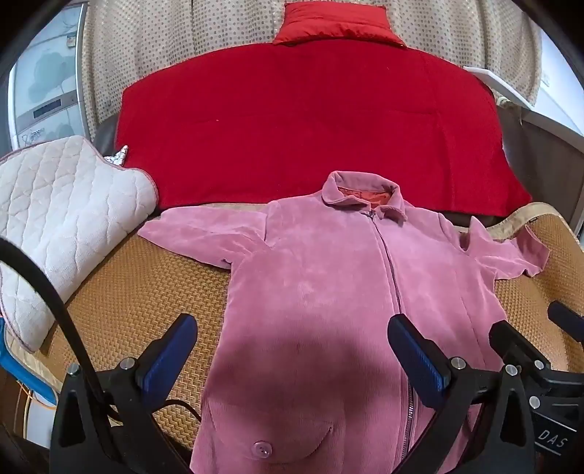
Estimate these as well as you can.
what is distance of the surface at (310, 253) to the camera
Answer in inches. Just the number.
14.0
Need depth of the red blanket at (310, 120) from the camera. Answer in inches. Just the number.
19.7
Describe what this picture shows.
A pink zip-up garment lies spread out on a woven mat, with red fabric behind it, a white quilted item to the left, and black gripper parts in the foreground.
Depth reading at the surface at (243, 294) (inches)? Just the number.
11.6
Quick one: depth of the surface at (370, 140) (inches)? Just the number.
19.2
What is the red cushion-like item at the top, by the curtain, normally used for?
Resting the head or back
